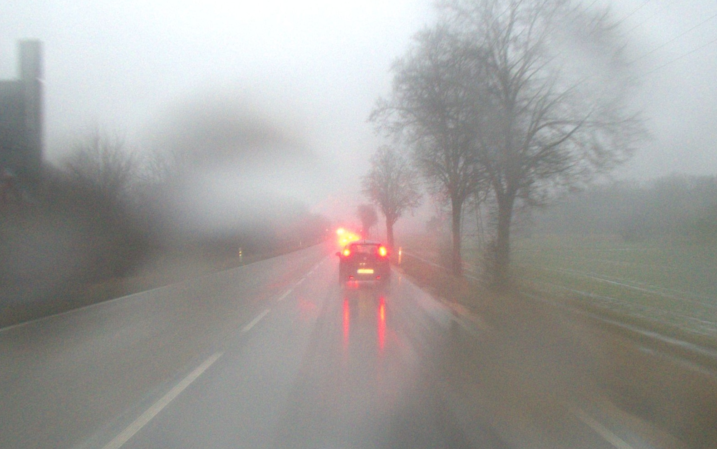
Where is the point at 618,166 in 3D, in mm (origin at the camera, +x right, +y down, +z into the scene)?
(8819, -1885, 24782)

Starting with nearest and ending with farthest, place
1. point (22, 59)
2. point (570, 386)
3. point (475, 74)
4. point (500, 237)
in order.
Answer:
point (570, 386) → point (22, 59) → point (475, 74) → point (500, 237)

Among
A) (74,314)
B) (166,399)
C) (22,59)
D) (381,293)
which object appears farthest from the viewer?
(381,293)

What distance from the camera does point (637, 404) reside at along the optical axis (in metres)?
7.12

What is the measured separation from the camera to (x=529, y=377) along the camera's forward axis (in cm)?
842

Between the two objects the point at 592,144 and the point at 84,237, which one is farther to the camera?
the point at 84,237

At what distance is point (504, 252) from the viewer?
27.6 meters

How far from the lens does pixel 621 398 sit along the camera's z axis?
744 cm

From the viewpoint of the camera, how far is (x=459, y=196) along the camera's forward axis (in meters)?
39.1

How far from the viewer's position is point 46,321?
531 inches

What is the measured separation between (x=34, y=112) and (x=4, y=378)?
11.3m

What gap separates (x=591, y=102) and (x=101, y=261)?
20808mm

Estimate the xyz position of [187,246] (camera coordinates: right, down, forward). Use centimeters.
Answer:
(-1024, 125, 4404)

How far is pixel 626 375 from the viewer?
27.6 ft

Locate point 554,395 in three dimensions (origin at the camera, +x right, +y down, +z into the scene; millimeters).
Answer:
(2013, 1665, 7474)

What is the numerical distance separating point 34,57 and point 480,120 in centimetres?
1297

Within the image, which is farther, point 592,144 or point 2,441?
point 592,144

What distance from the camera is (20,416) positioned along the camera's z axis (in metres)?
6.26

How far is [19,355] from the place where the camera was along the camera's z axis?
9.51 meters

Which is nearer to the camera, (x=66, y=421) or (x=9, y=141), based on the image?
(x=66, y=421)

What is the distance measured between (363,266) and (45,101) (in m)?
9.86

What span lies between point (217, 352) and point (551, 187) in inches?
615

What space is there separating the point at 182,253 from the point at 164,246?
2.66 m
